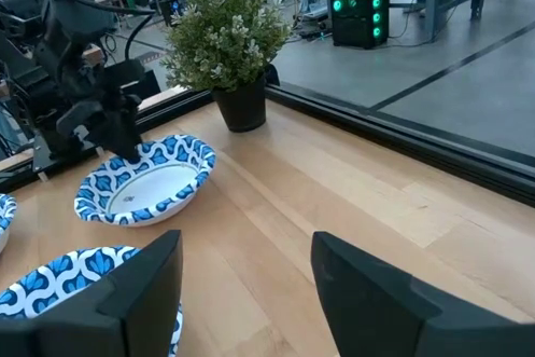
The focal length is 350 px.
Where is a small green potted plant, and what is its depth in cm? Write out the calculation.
Location: (228, 33)
Endpoints: (169, 42), (265, 68)
Apparent size = sqrt((265 - 169)^2 + (68 - 42)^2) = 99 px
Physical size ≈ 13.4 cm
Depth = focal length * physical size / apparent size = 350 * 13.4 / 99 = 47.4 cm
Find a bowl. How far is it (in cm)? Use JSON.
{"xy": [130, 194], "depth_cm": 49.2}
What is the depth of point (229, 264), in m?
0.34
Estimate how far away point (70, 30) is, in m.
0.41
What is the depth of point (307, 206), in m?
0.38
